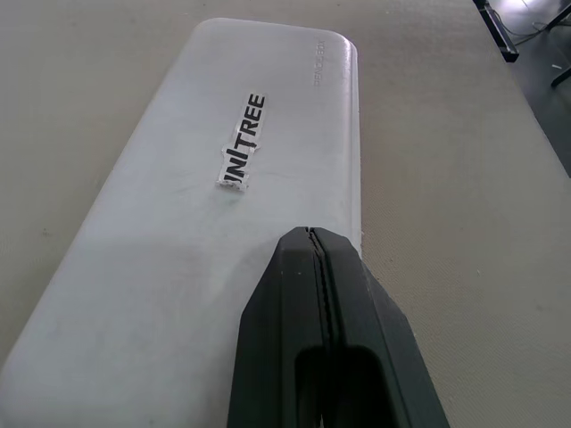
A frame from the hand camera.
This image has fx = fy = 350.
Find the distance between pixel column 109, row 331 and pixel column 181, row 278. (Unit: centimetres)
2.1cm
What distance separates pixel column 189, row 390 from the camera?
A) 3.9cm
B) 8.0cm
B) 8.0cm
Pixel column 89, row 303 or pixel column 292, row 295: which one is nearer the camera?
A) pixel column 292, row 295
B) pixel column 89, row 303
A) pixel column 292, row 295
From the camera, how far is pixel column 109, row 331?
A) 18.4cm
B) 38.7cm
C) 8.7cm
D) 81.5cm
C) 8.7cm
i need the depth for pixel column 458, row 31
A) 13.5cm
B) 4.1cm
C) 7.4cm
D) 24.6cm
D) 24.6cm
